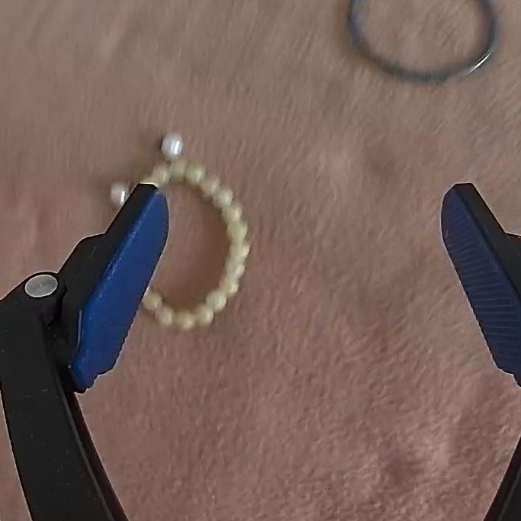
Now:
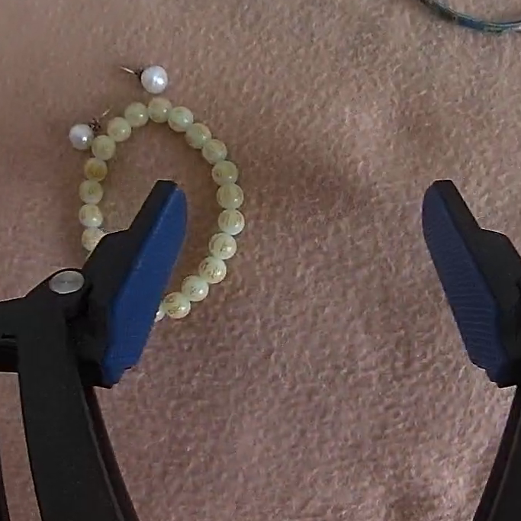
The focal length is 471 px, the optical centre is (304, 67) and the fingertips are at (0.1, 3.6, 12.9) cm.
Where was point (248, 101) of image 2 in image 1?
[246, 155]
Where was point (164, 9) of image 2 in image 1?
[175, 87]
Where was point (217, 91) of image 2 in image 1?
[221, 149]
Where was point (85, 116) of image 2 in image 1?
[120, 179]
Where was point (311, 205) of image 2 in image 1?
[299, 231]
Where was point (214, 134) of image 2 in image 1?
[222, 183]
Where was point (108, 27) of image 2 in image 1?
[131, 105]
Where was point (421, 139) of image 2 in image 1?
[382, 173]
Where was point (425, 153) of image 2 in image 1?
[386, 184]
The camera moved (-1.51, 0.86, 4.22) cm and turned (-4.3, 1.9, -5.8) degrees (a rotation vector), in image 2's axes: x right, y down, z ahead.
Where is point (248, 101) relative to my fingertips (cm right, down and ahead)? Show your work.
In image 1: (246, 155)
Lens distortion: small
Without the rotation = (246, 155) rotated by (4.3, -1.9, 5.8) degrees = (224, 112)
Disparity in x = 224 - 248 = -24 px
Pixels from centre = 224 - 304 = -80 px
Depth = (focal length · move right - pixels from centre · move ahead) / disparity = (471 · (-1.51) - (-80) · 4.22) / (-24) = (-711.21 - (-337.6)) / (-24) = -373.61 / (-24) = 15.6 cm
Right of the camera = (x - centre x) · depth / focal length = (248 - 304) · 15.6 / 471 = -1.9 cm
Down from the camera = (y - centre y) · depth / focal length = (101 - 67) · 15.6 / 471 = 1.1 cm
From the fingertips = (right, down, depth) - fingertips = (-1.9, 1.1, 15.6) - (0.1, 3.6, 12.9) = (-2.0, -2.5, 2.7) cm
Is that point where the fingertips would close? no
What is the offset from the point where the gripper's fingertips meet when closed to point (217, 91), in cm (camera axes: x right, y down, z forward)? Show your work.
In image 1: (221, 149)
Lens distortion: too large to triangulate
Depth by eye ≈ 14.7 cm
Right of the camera = (x - centre x) · depth / focal length = (217 - 304) · 14.7 / 471 = -2.7 cm
Down from the camera = (y - centre y) · depth / focal length = (91 - 67) · 14.7 / 471 = 0.7 cm
From the fingertips = (right, down, depth) - fingertips = (-2.7, 0.7, 14.7) - (0.1, 3.6, 12.9) = (-2.8, -2.9, 1.8) cm
Is that point where the fingertips would close? no
